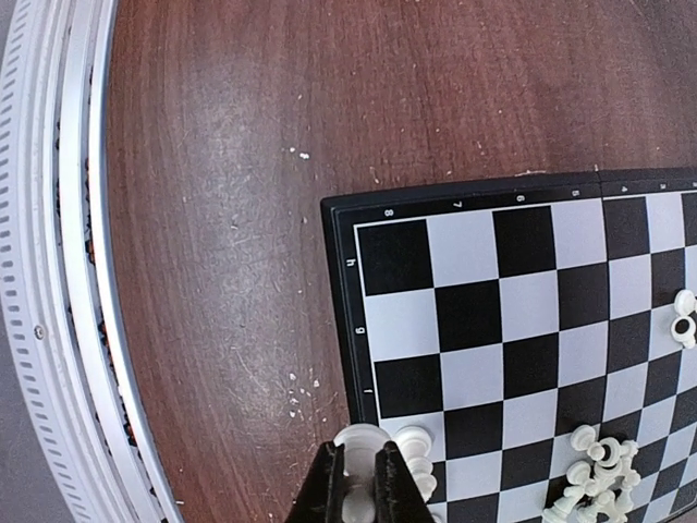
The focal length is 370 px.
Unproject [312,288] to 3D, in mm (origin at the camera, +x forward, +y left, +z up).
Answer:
(186, 21, -15)

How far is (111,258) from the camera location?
0.191 metres

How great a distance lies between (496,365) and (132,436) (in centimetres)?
23.7

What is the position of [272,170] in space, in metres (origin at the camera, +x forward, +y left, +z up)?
(0.182, 0.041, 0.045)

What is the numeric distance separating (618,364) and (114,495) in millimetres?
360

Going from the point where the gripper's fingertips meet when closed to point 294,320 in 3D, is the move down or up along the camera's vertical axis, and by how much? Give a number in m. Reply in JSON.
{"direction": "up", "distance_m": 0.023}

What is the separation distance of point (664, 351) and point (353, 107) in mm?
228

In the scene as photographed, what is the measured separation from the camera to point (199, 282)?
0.189 meters

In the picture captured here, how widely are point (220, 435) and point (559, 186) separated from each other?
0.232 metres

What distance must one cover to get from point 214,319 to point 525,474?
0.197 metres

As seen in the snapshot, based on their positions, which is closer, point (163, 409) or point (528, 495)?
point (528, 495)

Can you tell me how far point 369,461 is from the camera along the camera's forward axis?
3.45 inches

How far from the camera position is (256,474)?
0.197 meters

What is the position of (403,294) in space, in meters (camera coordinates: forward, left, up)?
(0.167, -0.022, -0.016)

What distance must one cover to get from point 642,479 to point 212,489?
0.964ft

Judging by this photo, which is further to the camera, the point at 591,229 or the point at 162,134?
the point at 162,134

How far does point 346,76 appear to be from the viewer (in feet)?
0.578

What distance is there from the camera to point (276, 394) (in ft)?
0.628

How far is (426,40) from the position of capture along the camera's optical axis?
0.172 m

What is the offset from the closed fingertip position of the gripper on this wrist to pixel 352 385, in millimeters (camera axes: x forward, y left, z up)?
(79, 3, -6)

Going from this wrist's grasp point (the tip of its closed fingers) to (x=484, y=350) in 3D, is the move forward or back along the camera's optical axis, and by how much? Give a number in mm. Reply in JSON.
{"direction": "forward", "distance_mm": 75}

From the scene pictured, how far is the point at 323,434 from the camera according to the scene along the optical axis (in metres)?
0.192

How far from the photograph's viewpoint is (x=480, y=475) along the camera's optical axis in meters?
0.172

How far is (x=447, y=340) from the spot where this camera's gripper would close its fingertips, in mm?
88
